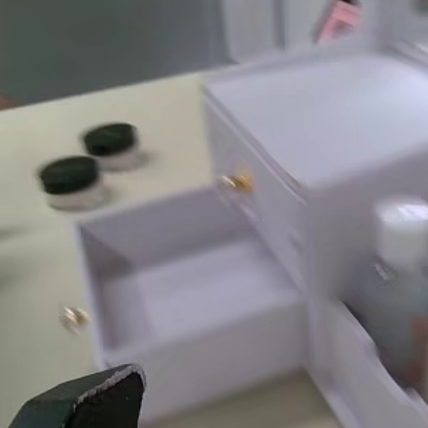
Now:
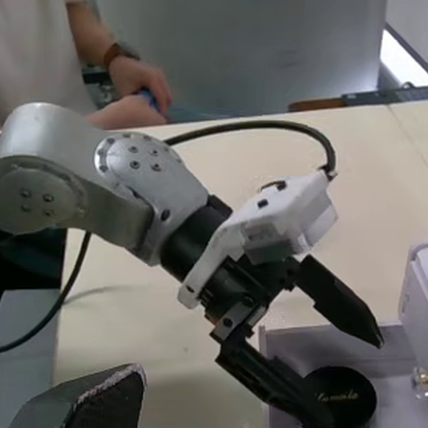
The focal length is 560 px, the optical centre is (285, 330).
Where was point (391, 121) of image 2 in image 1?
hidden
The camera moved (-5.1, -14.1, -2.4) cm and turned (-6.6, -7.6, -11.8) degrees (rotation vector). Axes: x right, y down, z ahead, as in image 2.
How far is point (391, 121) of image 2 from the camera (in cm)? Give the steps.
Same point in image 1: hidden, so can't triangulate
Estimated depth ≈ 72.6 cm
